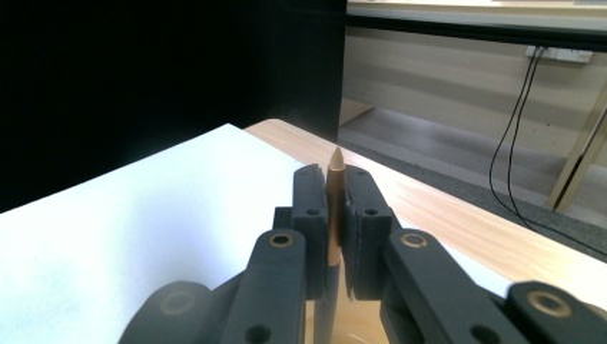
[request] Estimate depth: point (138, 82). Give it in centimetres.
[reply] Roughly 108.9cm.
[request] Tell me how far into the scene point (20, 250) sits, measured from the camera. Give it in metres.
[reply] It's 0.345m away.
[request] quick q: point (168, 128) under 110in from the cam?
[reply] yes
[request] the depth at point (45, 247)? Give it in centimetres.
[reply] Around 34.6cm.
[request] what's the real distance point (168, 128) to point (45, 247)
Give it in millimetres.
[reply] About 943mm apart.
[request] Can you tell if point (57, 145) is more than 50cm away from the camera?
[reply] yes
